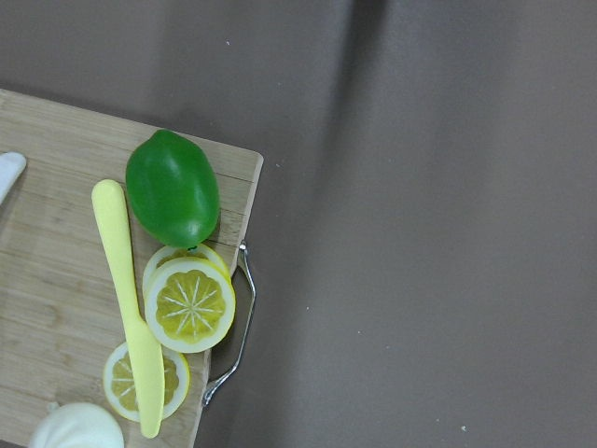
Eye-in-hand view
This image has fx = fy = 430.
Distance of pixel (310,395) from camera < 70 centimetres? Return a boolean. True
